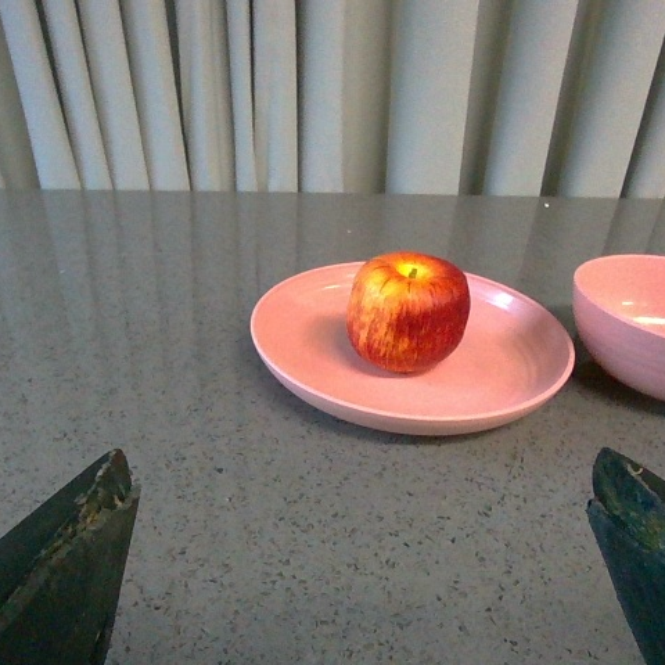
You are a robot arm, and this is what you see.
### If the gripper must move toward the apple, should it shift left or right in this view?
right

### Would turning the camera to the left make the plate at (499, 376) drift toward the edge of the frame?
yes

